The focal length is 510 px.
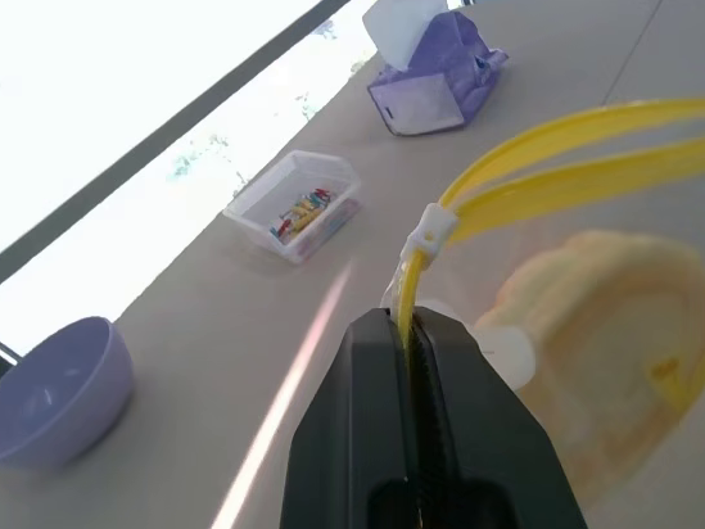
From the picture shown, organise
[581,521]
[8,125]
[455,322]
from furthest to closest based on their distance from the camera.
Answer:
[8,125], [455,322], [581,521]

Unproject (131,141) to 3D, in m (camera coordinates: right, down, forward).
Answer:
(-0.324, -0.179, 0.748)

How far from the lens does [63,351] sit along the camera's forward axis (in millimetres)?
457

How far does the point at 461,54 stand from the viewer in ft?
1.551

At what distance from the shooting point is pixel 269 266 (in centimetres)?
48.4

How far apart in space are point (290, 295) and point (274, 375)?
3.28 inches

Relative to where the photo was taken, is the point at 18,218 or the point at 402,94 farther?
the point at 18,218

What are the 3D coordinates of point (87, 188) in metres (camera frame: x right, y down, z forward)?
(-0.375, -0.108, 0.719)

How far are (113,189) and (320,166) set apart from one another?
15.23 inches

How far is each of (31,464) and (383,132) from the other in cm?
45.4

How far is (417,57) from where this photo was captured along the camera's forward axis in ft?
1.597

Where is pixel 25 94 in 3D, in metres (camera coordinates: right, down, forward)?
(-0.420, -0.219, 0.653)

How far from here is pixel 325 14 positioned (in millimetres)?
902

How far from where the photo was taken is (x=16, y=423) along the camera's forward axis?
0.409m

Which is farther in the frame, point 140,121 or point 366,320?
point 140,121

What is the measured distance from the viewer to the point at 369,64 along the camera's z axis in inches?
31.23

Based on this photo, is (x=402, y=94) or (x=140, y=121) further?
(x=140, y=121)

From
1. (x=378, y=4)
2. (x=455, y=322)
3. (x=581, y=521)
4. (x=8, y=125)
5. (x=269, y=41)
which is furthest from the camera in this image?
(x=269, y=41)

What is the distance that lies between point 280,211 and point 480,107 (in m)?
0.222

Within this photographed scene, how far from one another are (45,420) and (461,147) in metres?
0.438

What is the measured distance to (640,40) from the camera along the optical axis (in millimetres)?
466

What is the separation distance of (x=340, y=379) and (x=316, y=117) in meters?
0.690

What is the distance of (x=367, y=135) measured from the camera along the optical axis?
58.9cm
